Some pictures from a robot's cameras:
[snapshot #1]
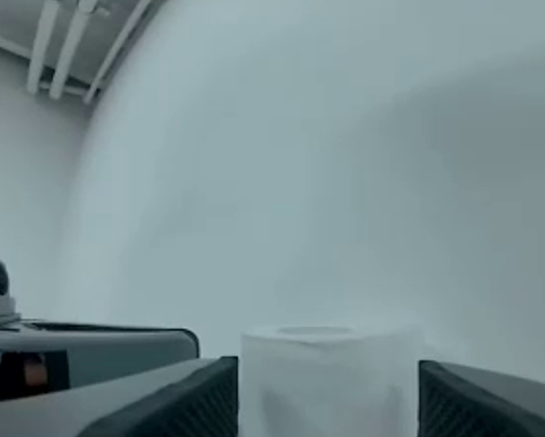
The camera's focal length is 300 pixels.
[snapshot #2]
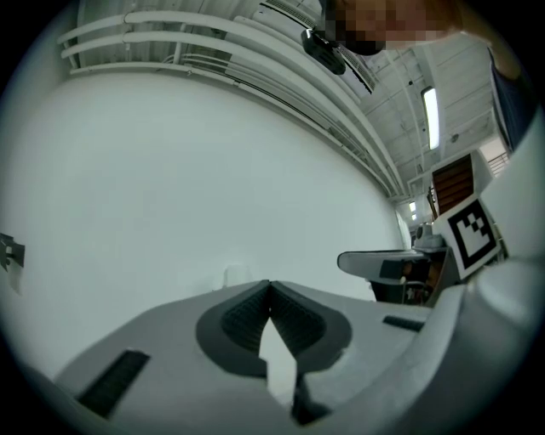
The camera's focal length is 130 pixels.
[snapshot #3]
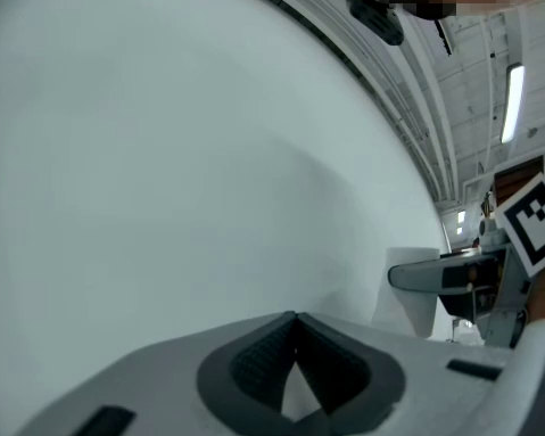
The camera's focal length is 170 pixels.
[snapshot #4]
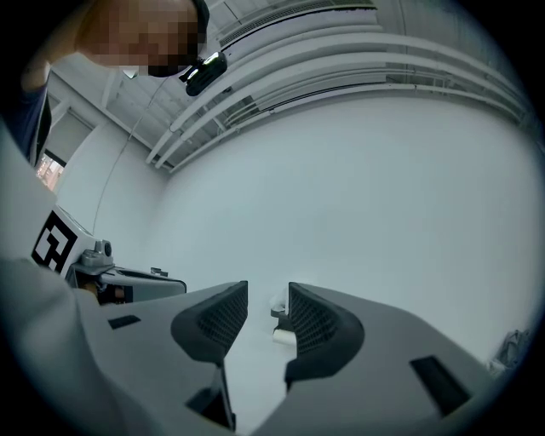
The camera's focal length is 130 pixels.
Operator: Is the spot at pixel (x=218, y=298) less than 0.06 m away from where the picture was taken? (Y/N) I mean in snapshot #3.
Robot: N
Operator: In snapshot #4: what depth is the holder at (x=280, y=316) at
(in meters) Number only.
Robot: 0.351
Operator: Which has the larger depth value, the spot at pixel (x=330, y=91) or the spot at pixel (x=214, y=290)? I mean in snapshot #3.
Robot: spot at pixel (x=330, y=91)
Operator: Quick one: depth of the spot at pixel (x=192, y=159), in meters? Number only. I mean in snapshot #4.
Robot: 1.596
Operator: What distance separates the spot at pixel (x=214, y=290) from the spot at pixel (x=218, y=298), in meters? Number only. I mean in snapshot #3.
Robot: 0.007
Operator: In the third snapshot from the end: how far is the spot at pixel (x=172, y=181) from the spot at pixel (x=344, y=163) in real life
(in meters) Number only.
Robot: 1.744
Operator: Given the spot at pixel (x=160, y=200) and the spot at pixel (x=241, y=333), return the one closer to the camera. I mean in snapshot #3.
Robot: spot at pixel (x=241, y=333)
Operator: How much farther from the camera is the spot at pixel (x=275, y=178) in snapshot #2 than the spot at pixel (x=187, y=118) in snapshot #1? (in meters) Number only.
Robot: 0.210
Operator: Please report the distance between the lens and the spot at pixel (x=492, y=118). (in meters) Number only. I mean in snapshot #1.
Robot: 0.146
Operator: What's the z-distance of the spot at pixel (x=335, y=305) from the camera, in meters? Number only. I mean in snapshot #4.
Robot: 0.062
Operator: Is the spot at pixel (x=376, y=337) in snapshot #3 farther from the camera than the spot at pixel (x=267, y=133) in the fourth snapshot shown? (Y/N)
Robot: N
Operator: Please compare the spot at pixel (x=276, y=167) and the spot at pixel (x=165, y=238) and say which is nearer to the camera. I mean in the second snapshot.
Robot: spot at pixel (x=165, y=238)
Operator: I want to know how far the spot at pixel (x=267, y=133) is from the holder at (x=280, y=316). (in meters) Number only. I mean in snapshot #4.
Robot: 1.201
